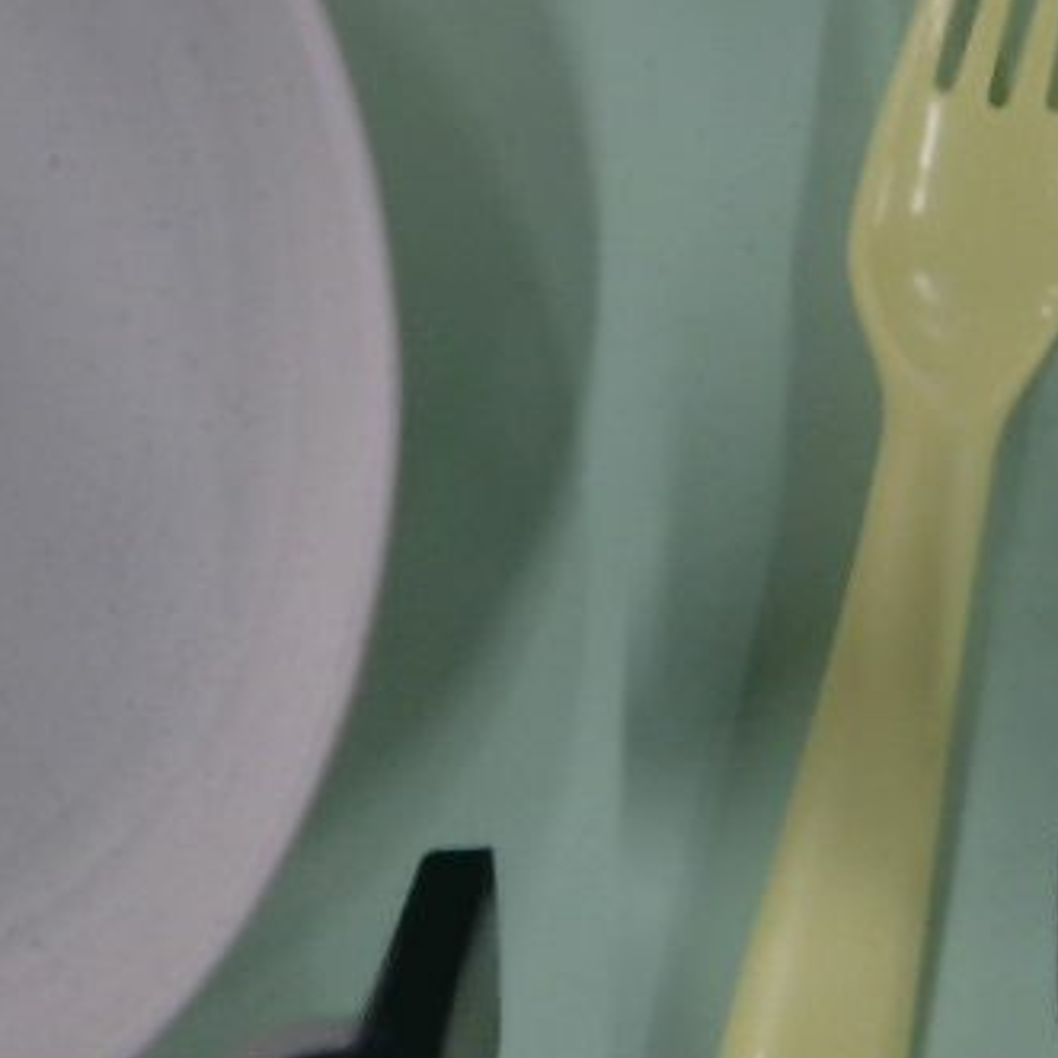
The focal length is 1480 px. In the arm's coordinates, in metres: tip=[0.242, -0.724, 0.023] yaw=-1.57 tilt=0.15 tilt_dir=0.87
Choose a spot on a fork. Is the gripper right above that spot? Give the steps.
Fork: pixel (950, 544)
Where the gripper would land: (781, 884)
Error right in the image: about 0.020 m
Error up in the image: about 0.040 m
Image right, in the arm's axes = (cos(yaw), sin(yaw)) = (cos(-1.57), sin(-1.57)) = (0.001, -1.000)
Image up, in the arm's axes = (-sin(yaw), cos(yaw)) = (1.000, 0.001)
Move = error right * image right + error up * image up = 0.020 * (0.001, -1.000) + 0.040 * (1.000, 0.001) = (0.040, -0.020) m
Target = tip + move = (0.242, -0.724) + (0.040, -0.020) = (0.282, -0.744) m
Length of the move = sqrt(0.040^2 + (-0.020)^2) = 0.045 m
Lined up (within 0.02 m)? 0.045 >= 0.02, so no
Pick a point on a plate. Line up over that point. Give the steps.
Plate: pixel (52, 420)
Where the gripper would land: (781, 884)
Error right in the image: about -0.086 m
Error up in the image: about 0.055 m
Image right, in the arm's axes = (cos(yaw), sin(yaw)) = (cos(-1.57), sin(-1.57)) = (0.001, -1.000)
Image up, in the arm's axes = (-sin(yaw), cos(yaw)) = (1.000, 0.001)
Move = error right * image right + error up * image up = -0.086 * (0.001, -1.000) + 0.055 * (1.000, 0.001) = (0.055, 0.086) m
Target = tip + move = (0.242, -0.724) + (0.055, 0.086) = (0.297, -0.638) m
Length of the move = sqrt(0.055^2 + 0.086^2) = 0.102 m
Lined up to begin with (within 0.02 m)? 0.102 >= 0.02, so no
